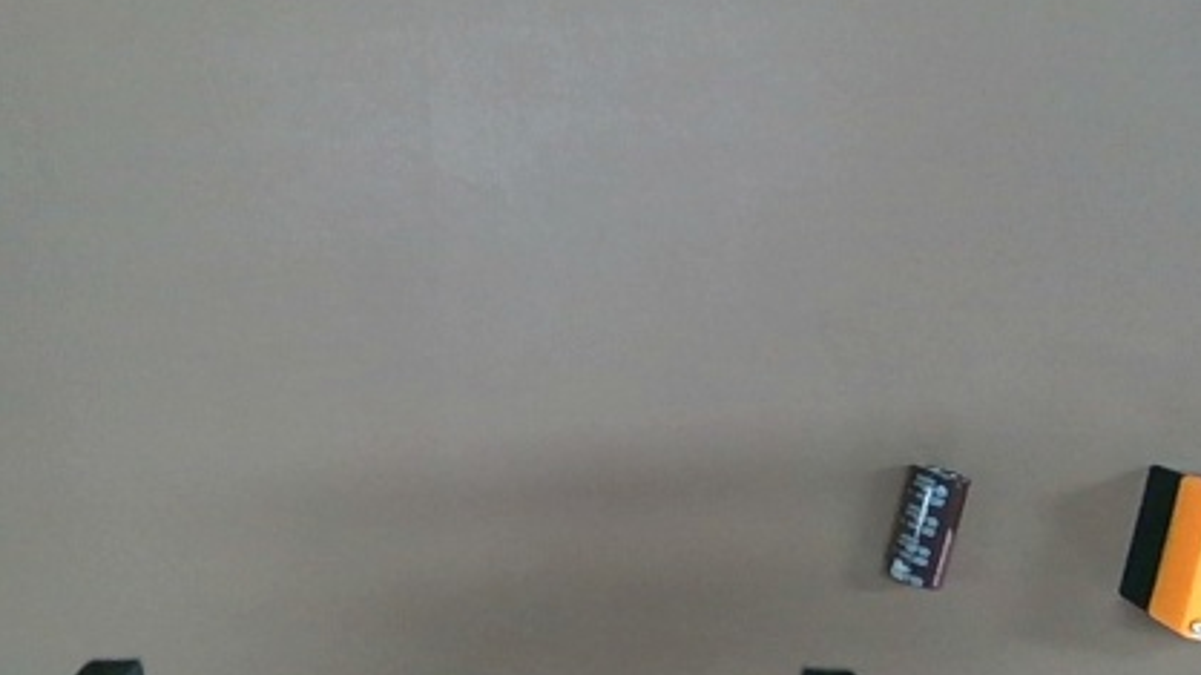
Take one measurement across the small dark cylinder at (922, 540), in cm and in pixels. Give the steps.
Real span ≈ 6.4 cm
Opposite edges: (911, 587), (940, 470)
Span in pixels = √((940 - 911)² + (587 - 470)²) = 121 px
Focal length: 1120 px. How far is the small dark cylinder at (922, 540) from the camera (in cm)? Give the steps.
Distance = focal length × real span / span in pixels = 1120 × 6.4 / 121 = 59.2 cm
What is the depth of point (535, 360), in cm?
60.7
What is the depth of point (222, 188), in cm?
60.4
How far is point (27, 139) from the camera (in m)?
0.603
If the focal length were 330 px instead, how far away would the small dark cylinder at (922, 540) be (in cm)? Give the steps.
Distance = focal length × real span / span in pixels = 330 × 6.4 / 121 = 17.5 cm
